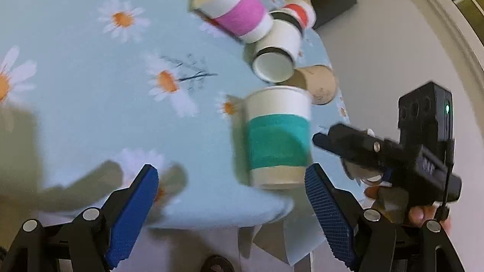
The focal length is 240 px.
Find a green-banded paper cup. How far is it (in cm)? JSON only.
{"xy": [277, 110], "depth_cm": 21.1}
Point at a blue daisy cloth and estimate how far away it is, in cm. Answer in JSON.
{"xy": [74, 67], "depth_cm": 14.5}
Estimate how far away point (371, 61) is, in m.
0.825
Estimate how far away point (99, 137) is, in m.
0.143
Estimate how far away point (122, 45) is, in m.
0.185
